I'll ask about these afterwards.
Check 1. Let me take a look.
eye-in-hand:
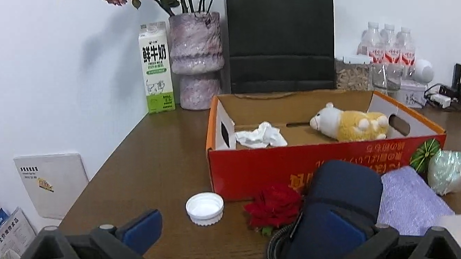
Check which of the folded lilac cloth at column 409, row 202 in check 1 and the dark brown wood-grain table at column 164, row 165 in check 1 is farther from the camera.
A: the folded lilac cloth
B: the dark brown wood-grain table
B
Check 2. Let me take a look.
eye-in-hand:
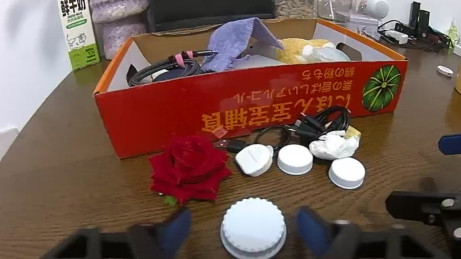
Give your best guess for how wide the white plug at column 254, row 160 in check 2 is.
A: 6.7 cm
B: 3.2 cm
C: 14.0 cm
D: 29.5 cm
B
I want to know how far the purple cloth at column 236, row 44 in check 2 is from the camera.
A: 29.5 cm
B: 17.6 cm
A
